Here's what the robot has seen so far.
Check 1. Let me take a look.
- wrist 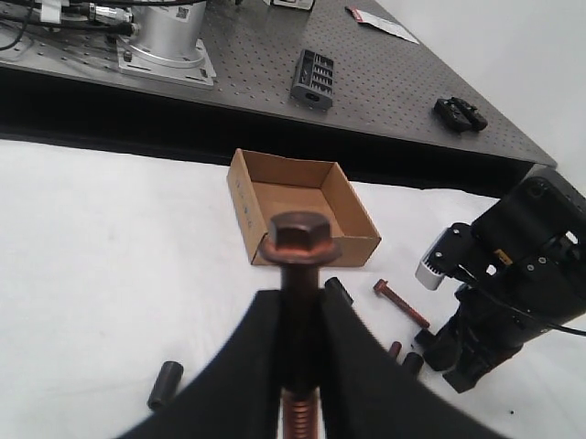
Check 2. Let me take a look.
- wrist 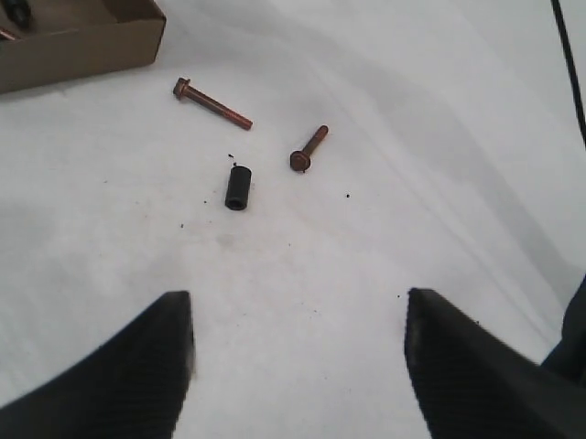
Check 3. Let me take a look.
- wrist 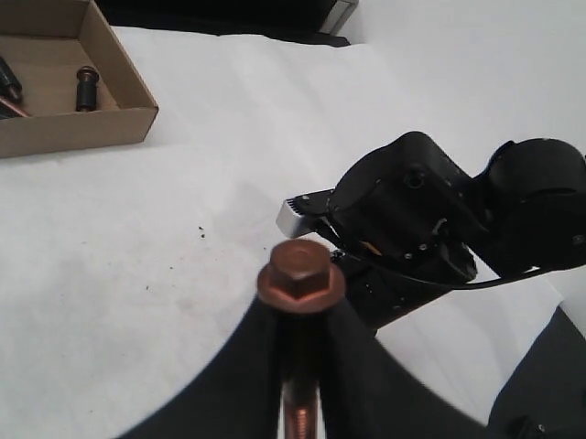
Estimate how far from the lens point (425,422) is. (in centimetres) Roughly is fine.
6cm
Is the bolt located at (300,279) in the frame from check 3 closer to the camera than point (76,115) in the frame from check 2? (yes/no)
Yes
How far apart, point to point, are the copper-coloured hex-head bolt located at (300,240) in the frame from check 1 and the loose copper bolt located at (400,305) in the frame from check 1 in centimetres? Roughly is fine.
45cm
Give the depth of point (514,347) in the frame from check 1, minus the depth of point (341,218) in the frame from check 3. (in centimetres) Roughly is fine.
10cm
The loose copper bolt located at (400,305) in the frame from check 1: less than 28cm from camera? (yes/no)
No
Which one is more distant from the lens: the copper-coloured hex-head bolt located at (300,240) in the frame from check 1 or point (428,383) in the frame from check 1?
Point (428,383) in the frame from check 1
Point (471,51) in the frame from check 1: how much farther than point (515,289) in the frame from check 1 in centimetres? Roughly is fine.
80cm
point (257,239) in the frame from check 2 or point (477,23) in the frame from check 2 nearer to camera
Point (257,239) in the frame from check 2
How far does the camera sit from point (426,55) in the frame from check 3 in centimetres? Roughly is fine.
84cm
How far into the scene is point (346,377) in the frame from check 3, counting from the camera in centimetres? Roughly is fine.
8cm
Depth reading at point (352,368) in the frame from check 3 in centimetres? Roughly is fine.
8cm
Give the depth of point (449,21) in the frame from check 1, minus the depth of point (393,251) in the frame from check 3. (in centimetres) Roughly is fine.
96cm
